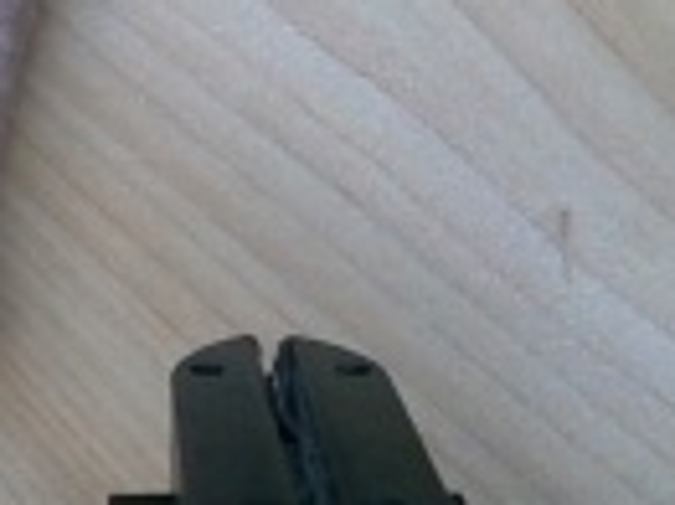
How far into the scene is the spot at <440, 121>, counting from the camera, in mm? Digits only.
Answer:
161
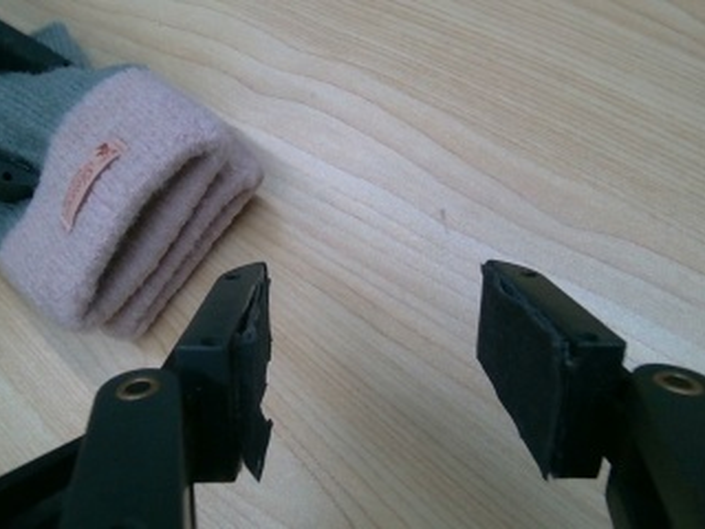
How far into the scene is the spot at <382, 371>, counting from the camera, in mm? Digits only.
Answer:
153
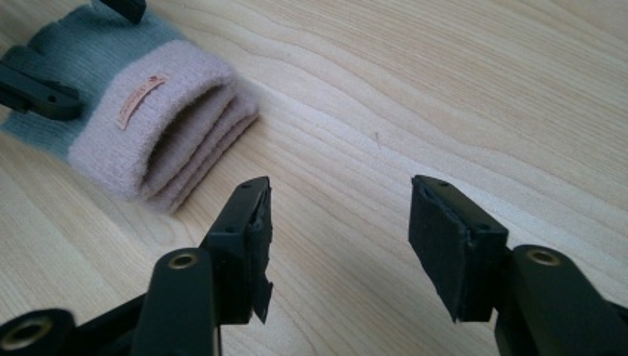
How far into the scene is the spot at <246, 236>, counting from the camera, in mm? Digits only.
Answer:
72
